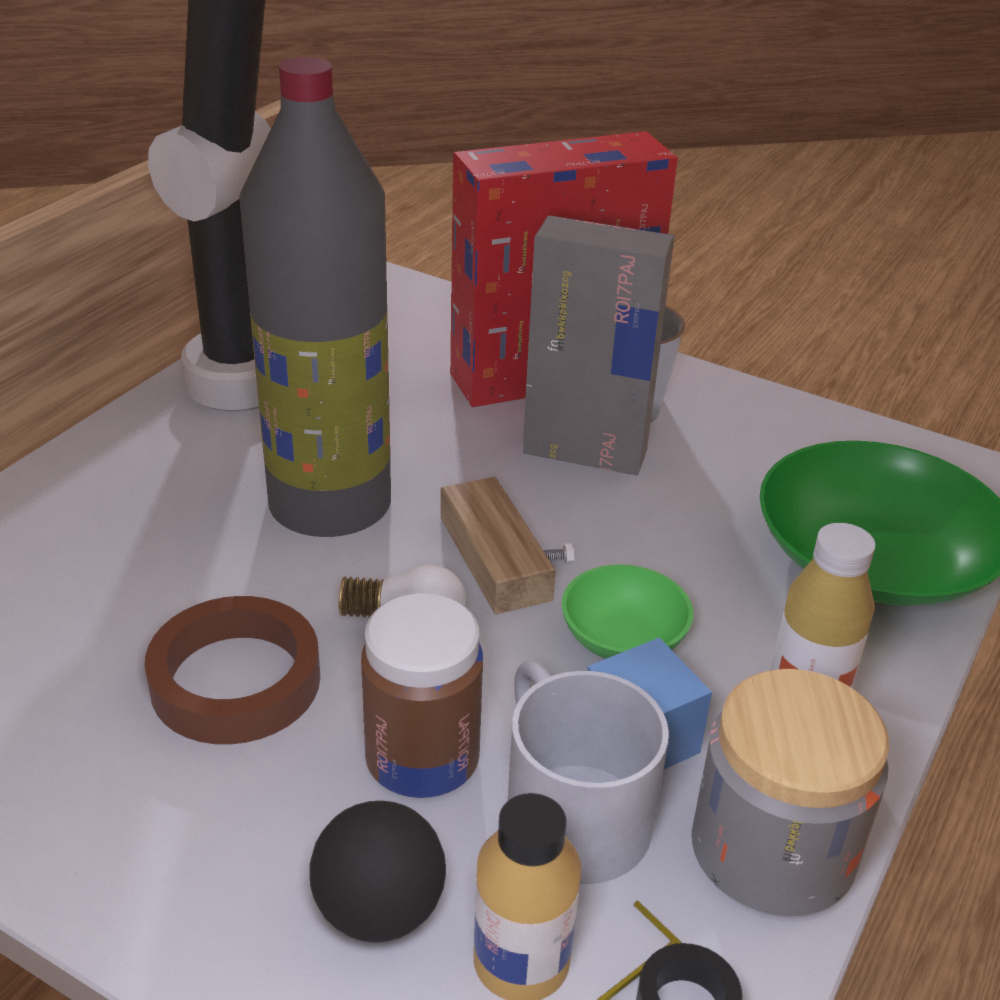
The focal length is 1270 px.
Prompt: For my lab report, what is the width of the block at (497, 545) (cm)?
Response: About 4.8 cm

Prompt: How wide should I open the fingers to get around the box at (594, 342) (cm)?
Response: About 9.3 cm

